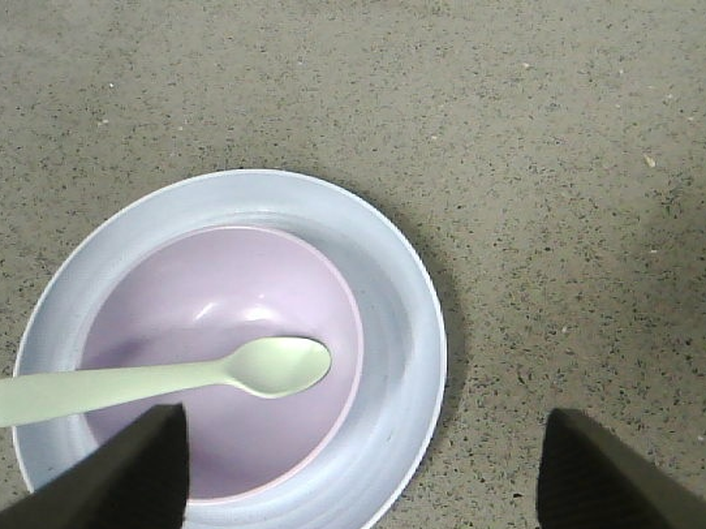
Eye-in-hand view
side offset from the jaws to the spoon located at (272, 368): 5 cm left
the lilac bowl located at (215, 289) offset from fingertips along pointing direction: 23 cm
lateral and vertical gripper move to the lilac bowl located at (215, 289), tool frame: 8 cm left; 6 cm down
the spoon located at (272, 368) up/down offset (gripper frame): 9 cm down
